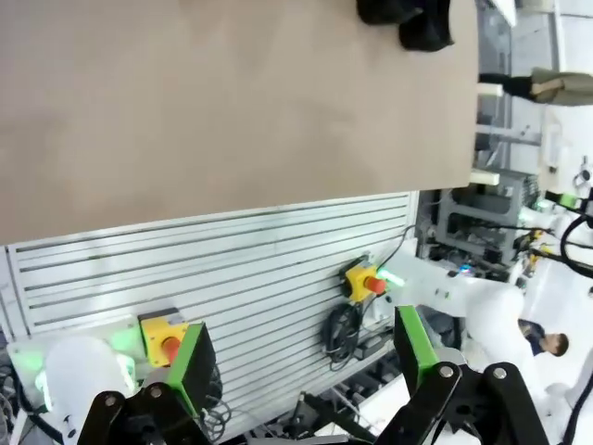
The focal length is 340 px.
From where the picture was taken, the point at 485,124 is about 226.6 centimeters away.
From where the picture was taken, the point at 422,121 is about 67.4 centimeters away.
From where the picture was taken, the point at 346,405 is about 90.9 centimeters away.
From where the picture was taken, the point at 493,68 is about 345.4 centimeters away.
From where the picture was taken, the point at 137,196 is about 34.3 centimeters away.
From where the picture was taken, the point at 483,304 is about 67.4 centimeters away.
